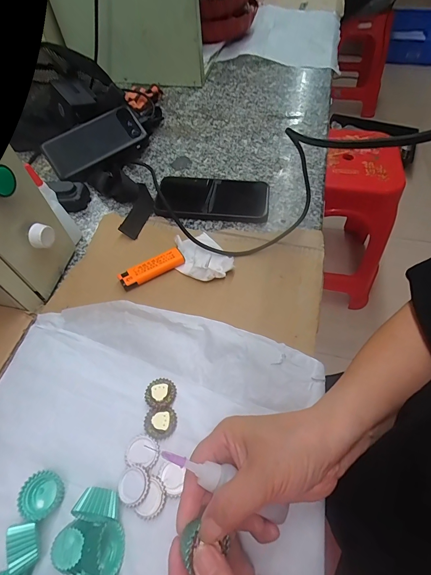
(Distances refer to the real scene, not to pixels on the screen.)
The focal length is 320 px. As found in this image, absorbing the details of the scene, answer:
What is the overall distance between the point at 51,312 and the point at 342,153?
0.915m

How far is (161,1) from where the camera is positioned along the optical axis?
0.577 m

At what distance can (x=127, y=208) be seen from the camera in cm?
47.2

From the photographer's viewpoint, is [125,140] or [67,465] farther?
[125,140]

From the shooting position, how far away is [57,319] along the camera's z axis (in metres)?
0.349

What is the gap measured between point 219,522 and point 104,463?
0.410 feet

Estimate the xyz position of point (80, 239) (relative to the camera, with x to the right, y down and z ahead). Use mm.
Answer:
(-187, -66, 437)

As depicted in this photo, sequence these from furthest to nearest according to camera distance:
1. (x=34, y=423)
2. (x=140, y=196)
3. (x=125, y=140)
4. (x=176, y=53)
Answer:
(x=176, y=53)
(x=125, y=140)
(x=140, y=196)
(x=34, y=423)

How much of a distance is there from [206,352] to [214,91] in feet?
1.994

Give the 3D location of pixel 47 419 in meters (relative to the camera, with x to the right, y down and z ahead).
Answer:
(-0.158, 0.124, 0.297)

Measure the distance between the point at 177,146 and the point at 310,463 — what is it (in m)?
0.525

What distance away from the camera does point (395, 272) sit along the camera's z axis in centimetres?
142.9

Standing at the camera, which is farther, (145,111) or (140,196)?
(145,111)

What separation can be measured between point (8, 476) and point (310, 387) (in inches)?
11.00

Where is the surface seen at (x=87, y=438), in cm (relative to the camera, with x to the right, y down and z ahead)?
(-11.6, 13.7, 28.5)

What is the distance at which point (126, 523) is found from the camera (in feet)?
0.807

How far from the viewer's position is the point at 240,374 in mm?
304

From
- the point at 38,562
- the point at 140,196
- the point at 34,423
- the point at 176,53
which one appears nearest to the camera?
the point at 38,562

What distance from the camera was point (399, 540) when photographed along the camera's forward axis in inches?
13.76

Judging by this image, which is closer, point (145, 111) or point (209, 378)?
point (209, 378)

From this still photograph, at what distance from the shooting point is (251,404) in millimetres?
291

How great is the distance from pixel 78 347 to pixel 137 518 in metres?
0.166

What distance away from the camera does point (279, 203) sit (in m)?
0.462
